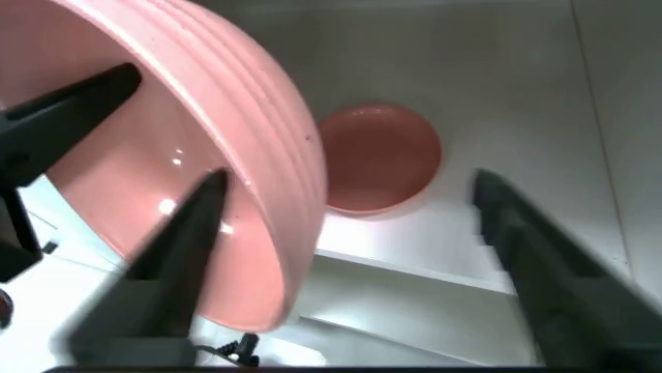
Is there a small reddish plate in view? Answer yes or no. Yes
